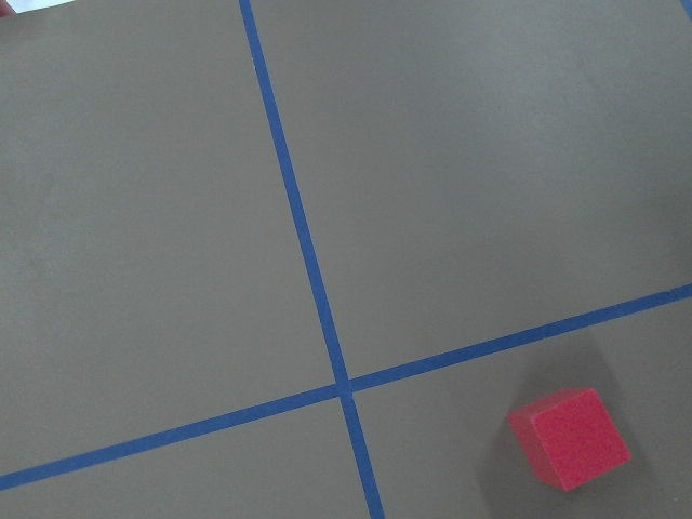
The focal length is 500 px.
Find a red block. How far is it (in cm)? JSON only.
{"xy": [570, 439], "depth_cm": 32.6}
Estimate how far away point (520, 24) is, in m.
0.46
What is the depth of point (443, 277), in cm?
40.4
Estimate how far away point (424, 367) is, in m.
0.39
